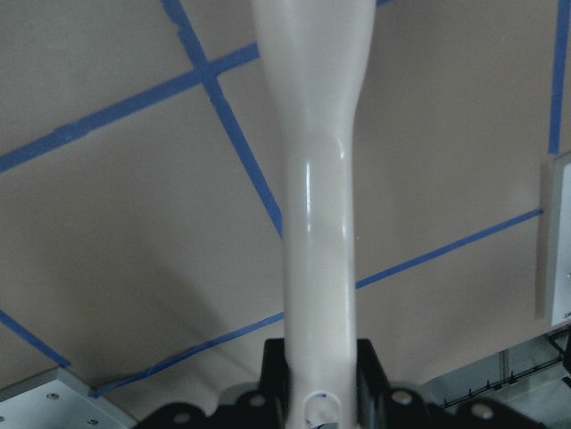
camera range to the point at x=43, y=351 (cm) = 36.9
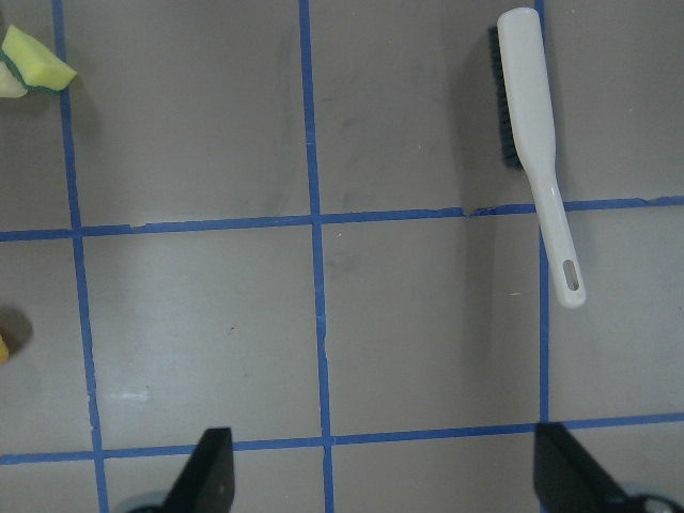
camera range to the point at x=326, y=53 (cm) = 49.7
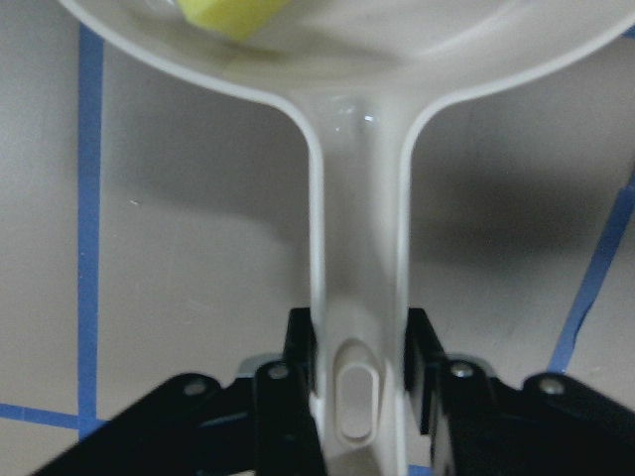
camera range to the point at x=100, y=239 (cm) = 20.4
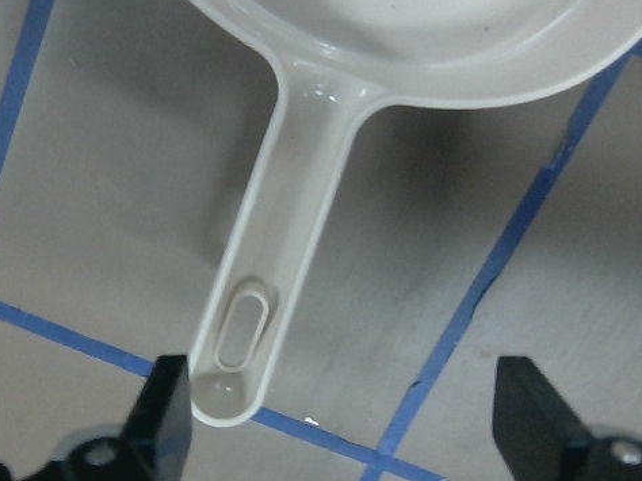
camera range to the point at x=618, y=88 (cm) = 30.7
